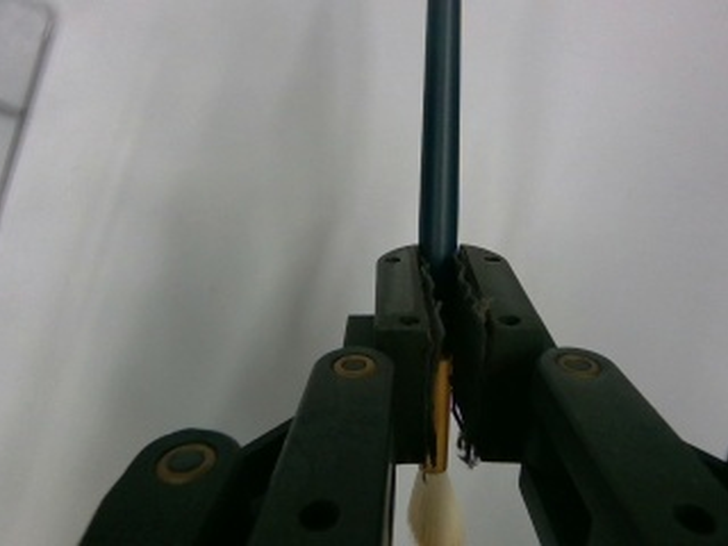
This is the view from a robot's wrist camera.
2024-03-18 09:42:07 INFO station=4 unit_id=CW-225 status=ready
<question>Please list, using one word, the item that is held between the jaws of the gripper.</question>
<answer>Paintbrush</answer>
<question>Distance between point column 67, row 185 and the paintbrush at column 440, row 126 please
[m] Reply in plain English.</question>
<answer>The vector from point column 67, row 185 to the paintbrush at column 440, row 126 has a length of 0.152 m.</answer>
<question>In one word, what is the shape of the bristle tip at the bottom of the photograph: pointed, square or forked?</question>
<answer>Pointed</answer>
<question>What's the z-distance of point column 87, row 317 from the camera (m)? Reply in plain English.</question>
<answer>Measured from the camera, point column 87, row 317 is 0.184 m away.</answer>
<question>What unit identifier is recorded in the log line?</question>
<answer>The unit identifier recorded in the log line is CW-225.</answer>
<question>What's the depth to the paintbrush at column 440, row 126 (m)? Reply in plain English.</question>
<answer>Looking through the camera, the paintbrush at column 440, row 126 is about 0.095 m away.</answer>
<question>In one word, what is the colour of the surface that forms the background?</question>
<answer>White</answer>
